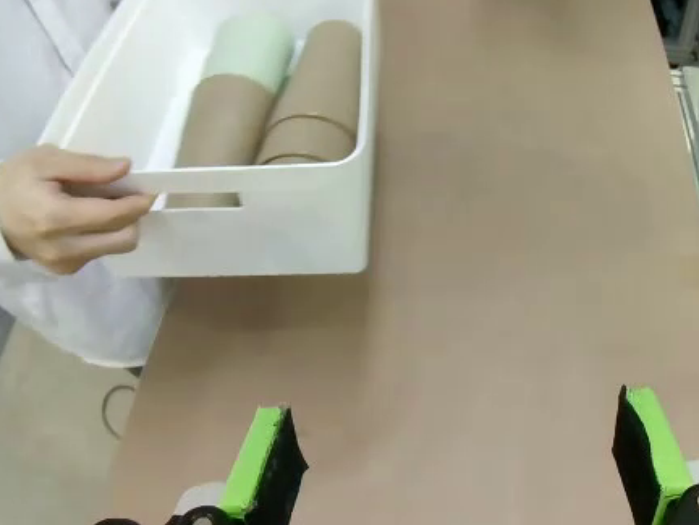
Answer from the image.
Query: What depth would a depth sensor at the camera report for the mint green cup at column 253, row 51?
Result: About 53.9cm
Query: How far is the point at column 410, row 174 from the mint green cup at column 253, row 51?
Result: About 25.4cm
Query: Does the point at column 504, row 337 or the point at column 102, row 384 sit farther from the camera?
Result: The point at column 102, row 384
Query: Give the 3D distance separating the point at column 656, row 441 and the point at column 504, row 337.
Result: About 47.5cm
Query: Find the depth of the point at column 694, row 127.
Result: About 86.7cm
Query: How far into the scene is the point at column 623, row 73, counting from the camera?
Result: About 75.9cm
